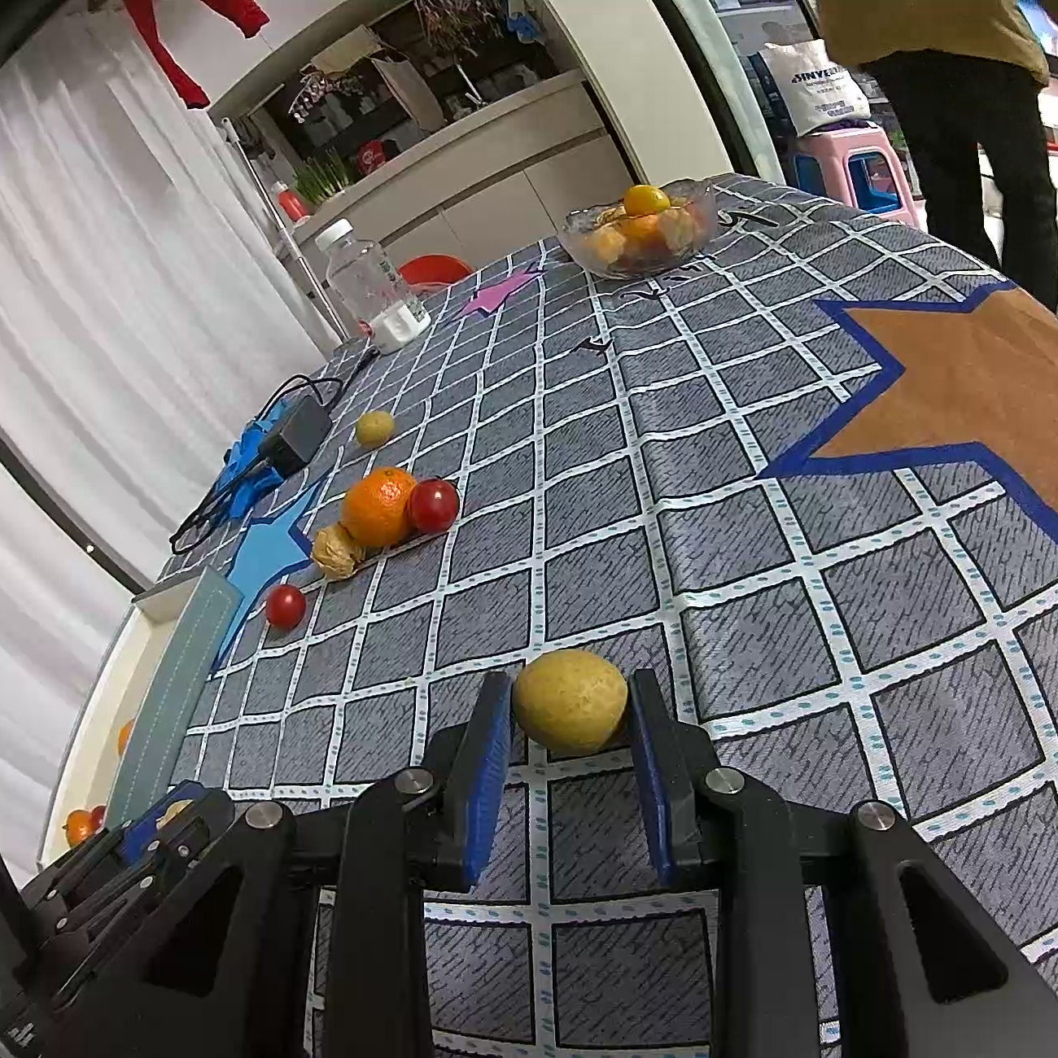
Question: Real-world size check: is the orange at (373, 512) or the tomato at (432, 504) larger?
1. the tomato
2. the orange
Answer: 2

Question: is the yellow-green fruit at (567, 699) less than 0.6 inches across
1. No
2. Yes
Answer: 1

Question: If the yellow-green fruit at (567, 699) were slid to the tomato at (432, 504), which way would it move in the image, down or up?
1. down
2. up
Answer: 2

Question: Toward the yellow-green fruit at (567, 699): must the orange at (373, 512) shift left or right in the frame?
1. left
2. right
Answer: 2

